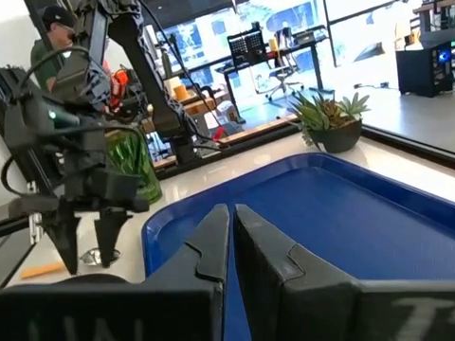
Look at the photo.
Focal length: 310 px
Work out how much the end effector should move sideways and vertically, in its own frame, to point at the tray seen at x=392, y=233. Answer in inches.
right by 7.8 inches and down by 5.2 inches

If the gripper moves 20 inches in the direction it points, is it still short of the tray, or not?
no

